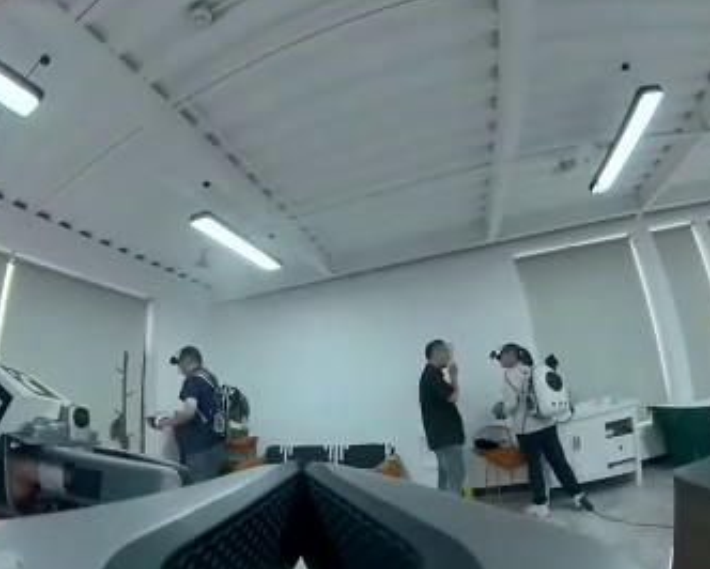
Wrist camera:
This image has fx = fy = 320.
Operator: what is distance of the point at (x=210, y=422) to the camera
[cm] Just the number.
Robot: 215.0
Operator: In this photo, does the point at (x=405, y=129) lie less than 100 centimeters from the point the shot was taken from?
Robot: no
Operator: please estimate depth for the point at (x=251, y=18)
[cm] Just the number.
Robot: 123.6
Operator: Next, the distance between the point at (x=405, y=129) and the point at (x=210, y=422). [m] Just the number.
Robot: 2.546
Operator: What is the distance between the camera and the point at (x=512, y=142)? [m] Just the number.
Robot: 2.065
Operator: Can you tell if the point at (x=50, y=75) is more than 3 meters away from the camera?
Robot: no
